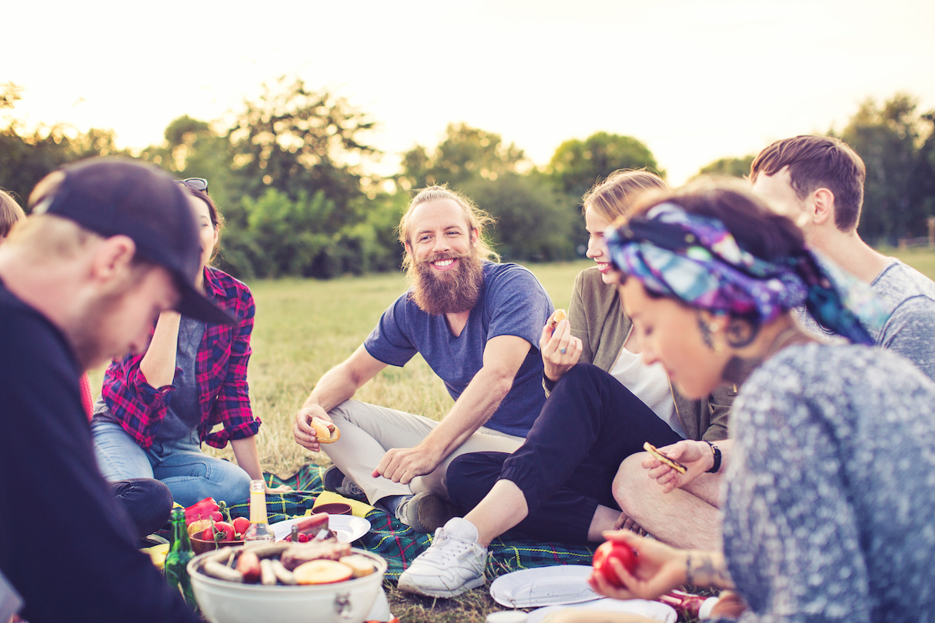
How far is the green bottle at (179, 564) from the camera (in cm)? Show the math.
Edge pixels: (180, 506), (189, 607)
Actual size ≈ 35.5 cm
Size in pixels = √((189 − 180)² + (607 − 506)²) = 101 px
Focal length ≈ 670 px
Depth = focal length × actual size / size in pixels = 670 × 35.5 / 101 = 235.5 cm
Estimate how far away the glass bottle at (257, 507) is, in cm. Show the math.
Edge pixels: (254, 479), (259, 541)
Actual size ≈ 23.6 cm
Size in pixels = √((259 − 254)² + (541 − 479)²) = 62 px
Depth = focal length × actual size / size in pixels = 670 × 23.6 / 62 = 255.0 cm
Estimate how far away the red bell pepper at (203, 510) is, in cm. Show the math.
Edge pixels: (184, 512), (219, 508)
Actual size ≈ 14.5 cm
Size in pixels = √((219 − 184)² + (512 − 508)²) = 35 px
Depth = focal length × actual size / size in pixels = 670 × 14.5 / 35 = 277.6 cm
